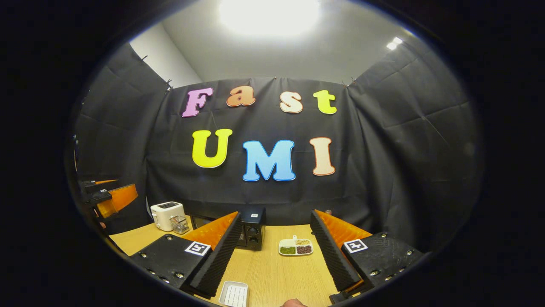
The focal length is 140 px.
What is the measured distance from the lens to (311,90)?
104.2 cm

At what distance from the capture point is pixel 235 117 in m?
0.936

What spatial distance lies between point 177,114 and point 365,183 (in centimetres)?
156.3

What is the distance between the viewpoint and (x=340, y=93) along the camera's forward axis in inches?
41.35

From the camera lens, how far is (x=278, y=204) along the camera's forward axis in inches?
31.22

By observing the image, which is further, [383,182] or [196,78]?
[196,78]

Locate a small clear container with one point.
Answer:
[180,224]

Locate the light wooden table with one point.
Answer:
[272,273]

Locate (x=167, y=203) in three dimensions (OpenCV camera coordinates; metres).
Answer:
(-0.618, 0.313, 0.580)

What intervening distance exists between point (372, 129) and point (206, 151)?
3.893 ft

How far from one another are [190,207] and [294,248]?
729mm

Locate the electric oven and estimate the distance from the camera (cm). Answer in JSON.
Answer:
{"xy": [251, 233], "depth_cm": 45.1}

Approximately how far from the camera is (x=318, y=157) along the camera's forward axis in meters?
0.866

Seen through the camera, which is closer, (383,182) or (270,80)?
(383,182)

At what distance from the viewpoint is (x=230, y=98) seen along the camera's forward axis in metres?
0.983

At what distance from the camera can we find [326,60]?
5.720 feet

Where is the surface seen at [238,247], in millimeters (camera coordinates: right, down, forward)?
(-151, 442, 456)

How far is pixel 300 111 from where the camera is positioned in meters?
0.962

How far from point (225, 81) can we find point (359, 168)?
54.06 inches

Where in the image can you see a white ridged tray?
(234, 294)

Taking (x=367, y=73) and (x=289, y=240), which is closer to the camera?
(x=289, y=240)
